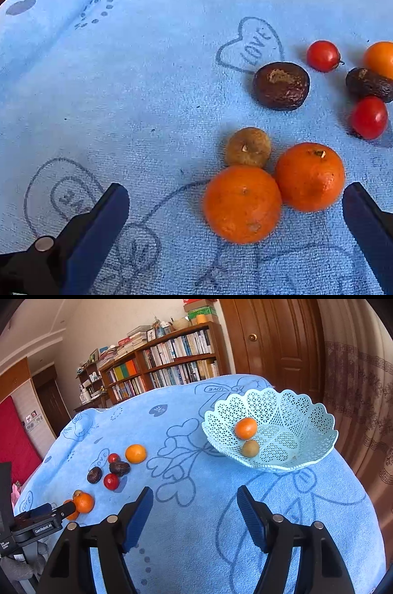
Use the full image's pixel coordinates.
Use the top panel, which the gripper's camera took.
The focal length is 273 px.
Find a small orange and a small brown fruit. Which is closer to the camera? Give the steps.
Small orange: pixel (387, 61), depth ≈ 19.7 cm
Small brown fruit: pixel (248, 147), depth ≈ 14.7 cm
Compare the depths: 14.7 < 19.7
Closer to the camera: small brown fruit
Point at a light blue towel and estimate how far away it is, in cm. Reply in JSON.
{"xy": [148, 69], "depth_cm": 21.2}
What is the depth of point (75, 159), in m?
0.154
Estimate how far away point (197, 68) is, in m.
0.213
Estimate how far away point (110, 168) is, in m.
0.153
